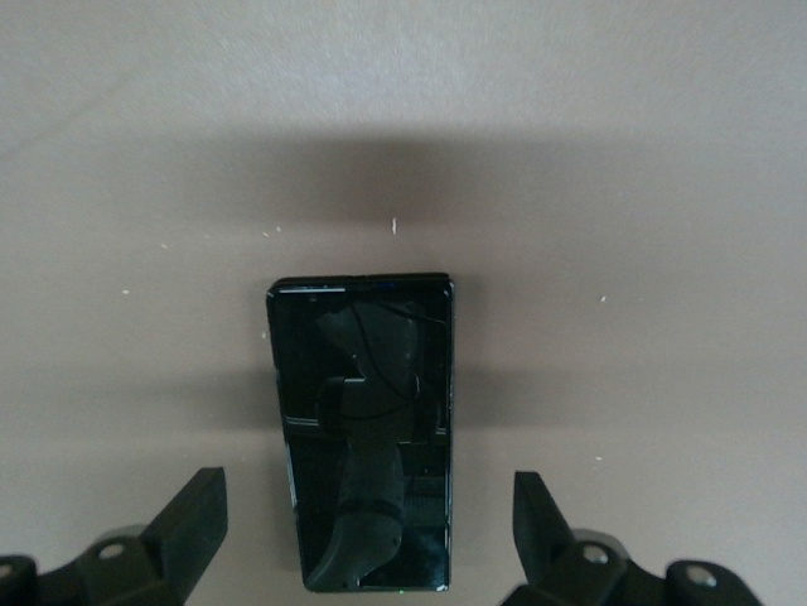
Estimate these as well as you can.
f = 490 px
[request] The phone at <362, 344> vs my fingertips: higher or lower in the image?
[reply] Higher.
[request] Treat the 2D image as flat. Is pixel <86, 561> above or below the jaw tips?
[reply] Below.
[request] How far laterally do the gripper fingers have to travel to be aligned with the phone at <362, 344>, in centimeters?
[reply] 0.6 centimetres left.
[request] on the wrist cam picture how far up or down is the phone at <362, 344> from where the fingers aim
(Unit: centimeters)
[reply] 4.1 centimetres up.
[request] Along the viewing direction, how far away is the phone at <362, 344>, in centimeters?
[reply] 19.0 centimetres.
